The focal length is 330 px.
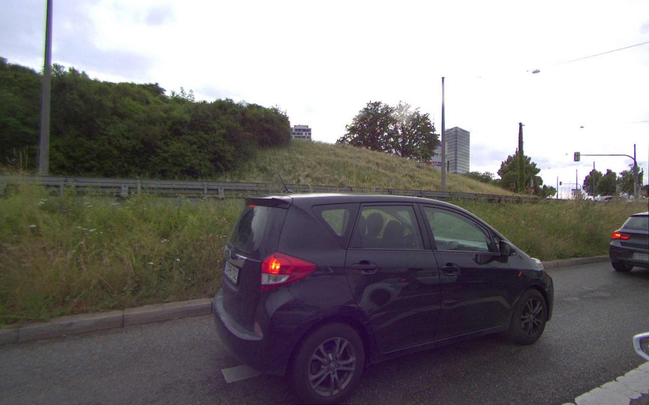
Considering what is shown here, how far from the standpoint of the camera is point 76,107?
18.0 metres

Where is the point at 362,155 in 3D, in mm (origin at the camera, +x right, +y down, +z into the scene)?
(4016, -5420, 37888)

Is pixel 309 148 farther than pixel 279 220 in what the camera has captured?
Yes

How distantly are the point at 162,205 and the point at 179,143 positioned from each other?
16678mm

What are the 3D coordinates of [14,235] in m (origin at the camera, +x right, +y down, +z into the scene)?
(-4.65, 0.43, 4.94)

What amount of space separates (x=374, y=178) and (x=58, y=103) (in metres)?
22.5

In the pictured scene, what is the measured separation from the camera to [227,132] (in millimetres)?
25589

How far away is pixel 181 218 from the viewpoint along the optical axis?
5.96 metres

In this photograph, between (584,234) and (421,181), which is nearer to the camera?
(584,234)

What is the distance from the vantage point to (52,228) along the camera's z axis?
16.0ft

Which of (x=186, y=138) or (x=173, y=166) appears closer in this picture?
(x=173, y=166)

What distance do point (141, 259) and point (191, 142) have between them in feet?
64.7

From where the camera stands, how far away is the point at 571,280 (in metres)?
6.52

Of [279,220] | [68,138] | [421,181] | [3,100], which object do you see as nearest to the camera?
[279,220]

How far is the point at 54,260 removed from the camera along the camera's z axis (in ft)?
14.4

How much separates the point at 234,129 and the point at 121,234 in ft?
70.7

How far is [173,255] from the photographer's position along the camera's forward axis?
5.27 meters

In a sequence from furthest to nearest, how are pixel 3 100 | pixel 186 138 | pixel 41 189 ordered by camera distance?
pixel 186 138
pixel 3 100
pixel 41 189

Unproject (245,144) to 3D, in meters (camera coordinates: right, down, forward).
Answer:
(-6.96, -4.92, 28.30)

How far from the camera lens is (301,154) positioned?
102 ft

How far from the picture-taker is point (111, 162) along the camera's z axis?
63.5 feet

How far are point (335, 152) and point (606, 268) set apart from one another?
1177 inches

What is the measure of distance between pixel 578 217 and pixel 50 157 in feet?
79.2
